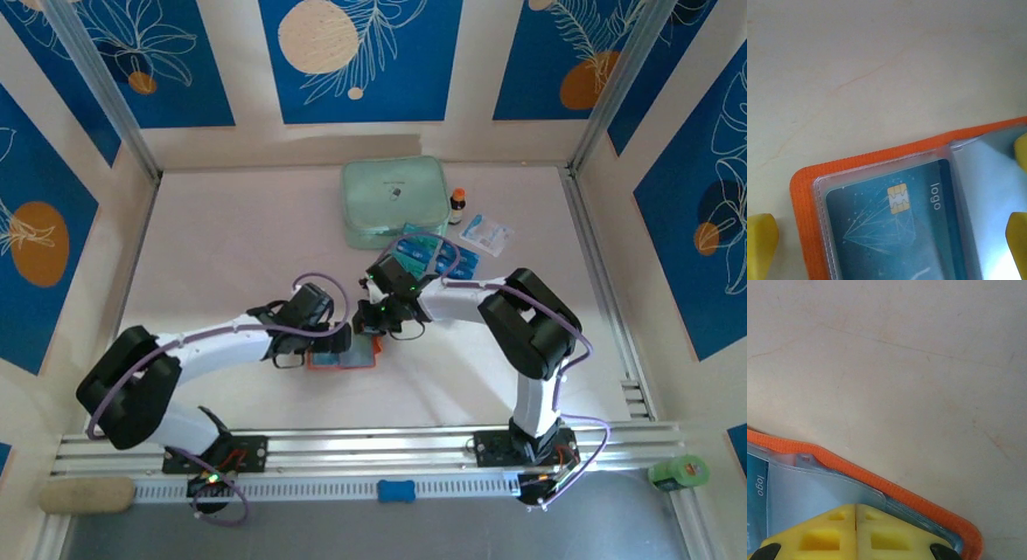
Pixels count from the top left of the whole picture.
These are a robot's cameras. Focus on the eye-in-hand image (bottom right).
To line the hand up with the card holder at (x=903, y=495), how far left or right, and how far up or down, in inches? right by 0.7 inches / up by 0.5 inches
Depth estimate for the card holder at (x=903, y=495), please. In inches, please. approx. 3.4 inches
